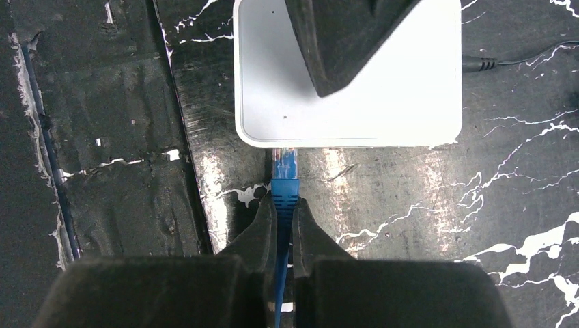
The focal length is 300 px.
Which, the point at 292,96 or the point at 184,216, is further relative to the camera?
the point at 184,216

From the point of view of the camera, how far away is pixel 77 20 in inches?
5.69

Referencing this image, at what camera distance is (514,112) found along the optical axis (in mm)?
161

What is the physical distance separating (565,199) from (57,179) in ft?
0.895

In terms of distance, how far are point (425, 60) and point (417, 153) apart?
49mm

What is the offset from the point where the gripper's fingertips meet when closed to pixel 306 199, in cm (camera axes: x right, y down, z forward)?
(1.6, -0.2, -0.4)

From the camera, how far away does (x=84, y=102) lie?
147mm

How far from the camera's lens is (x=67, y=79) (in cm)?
14.5

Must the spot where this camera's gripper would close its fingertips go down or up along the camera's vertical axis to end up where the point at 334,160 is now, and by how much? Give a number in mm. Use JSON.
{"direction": "up", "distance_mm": 21}

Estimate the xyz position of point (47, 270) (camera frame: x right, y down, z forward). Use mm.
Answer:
(-120, 51, 145)

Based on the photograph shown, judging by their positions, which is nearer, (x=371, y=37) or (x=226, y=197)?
(x=371, y=37)

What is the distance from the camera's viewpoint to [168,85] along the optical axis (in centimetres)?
15.0

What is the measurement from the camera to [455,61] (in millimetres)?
132

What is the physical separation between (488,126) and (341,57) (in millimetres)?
112

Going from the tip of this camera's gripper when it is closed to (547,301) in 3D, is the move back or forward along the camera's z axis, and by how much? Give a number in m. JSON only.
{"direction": "forward", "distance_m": 0.019}

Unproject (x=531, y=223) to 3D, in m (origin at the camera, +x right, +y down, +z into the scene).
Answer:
(0.136, 0.032, 0.165)

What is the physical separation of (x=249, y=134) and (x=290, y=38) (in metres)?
0.045

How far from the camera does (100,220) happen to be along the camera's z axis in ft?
0.490

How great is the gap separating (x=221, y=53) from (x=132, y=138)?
0.205 feet

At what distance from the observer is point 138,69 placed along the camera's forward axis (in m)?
0.148

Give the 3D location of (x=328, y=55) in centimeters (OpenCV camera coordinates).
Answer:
(1.3, -3.6, 9.6)

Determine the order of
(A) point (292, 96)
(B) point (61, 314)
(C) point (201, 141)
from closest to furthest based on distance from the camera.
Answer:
(B) point (61, 314)
(A) point (292, 96)
(C) point (201, 141)

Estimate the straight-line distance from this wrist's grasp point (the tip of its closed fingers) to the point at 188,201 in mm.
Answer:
45

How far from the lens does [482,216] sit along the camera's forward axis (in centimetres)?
16.3

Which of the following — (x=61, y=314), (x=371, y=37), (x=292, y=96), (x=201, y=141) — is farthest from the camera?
(x=201, y=141)

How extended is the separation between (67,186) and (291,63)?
126mm

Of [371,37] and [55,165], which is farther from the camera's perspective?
[55,165]
